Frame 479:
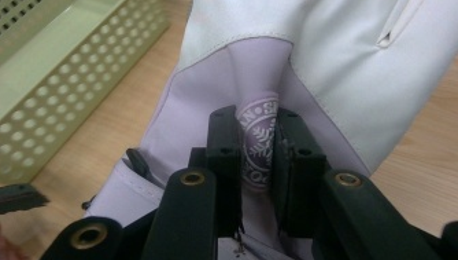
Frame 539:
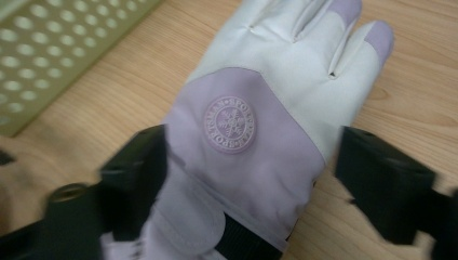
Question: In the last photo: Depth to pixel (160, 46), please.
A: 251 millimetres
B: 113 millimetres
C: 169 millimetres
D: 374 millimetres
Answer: A

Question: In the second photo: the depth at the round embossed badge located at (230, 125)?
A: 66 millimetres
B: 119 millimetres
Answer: B

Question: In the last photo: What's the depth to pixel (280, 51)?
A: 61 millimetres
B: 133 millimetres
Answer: B

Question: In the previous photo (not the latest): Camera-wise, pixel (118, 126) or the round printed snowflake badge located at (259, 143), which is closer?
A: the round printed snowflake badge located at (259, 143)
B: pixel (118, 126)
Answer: A

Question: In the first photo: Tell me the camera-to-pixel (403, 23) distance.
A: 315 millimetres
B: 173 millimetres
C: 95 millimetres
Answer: C

